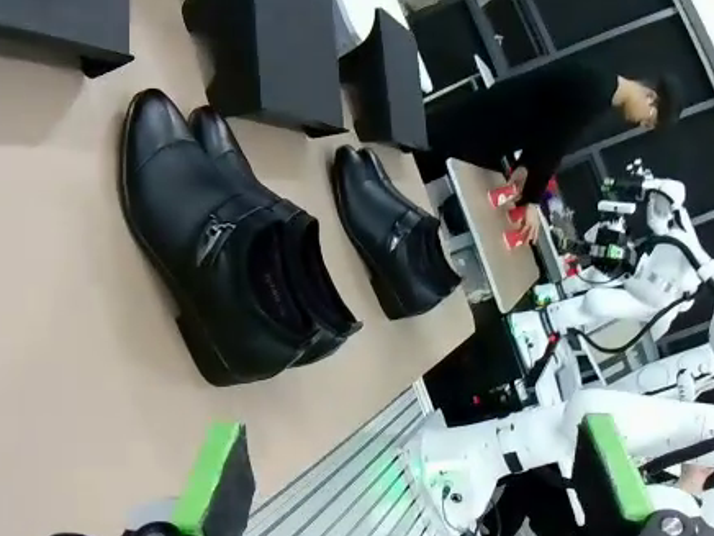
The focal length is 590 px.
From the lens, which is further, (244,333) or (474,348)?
(474,348)

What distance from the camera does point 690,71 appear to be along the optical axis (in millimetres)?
4030

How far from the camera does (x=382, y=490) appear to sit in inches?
36.97

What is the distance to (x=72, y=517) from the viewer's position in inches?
12.98

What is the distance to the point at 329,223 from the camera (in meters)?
0.803

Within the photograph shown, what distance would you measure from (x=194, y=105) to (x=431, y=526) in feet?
2.764

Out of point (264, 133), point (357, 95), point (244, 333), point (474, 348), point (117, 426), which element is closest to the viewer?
point (117, 426)

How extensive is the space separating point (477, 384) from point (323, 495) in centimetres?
154.4

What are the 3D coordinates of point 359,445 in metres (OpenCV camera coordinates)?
(0.001, 0.286, 0.934)

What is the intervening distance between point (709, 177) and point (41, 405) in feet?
15.803

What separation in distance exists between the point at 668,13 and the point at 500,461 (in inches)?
174.73

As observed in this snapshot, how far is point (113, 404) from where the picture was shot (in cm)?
39.7

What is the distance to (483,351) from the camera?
2.229 metres

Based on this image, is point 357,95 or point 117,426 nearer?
point 117,426

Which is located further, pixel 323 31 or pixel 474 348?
pixel 474 348

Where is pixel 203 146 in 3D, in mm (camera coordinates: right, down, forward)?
(-147, -115, 547)

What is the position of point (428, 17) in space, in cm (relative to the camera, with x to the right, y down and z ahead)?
(64.2, -239.3, 529.6)

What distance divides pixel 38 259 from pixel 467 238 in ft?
6.545

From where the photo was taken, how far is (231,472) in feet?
0.423

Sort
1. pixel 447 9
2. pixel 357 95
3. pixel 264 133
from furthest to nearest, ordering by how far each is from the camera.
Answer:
pixel 447 9, pixel 357 95, pixel 264 133

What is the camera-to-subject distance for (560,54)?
177.68 inches

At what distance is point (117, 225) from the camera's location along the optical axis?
45.9 cm

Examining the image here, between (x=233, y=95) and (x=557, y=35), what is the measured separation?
4.630 m
